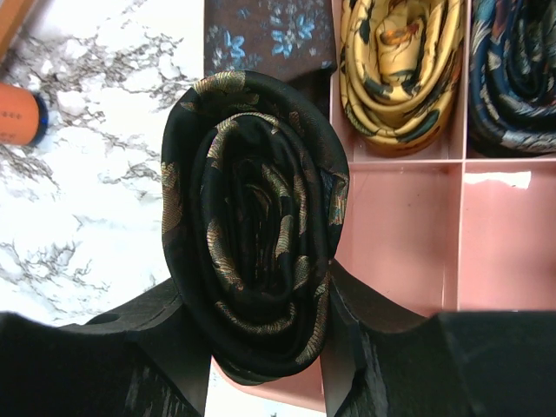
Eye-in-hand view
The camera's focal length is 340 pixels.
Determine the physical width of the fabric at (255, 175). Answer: 5.1 cm.
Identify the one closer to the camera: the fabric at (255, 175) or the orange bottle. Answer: The fabric.
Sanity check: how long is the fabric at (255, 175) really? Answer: 9.3 cm.
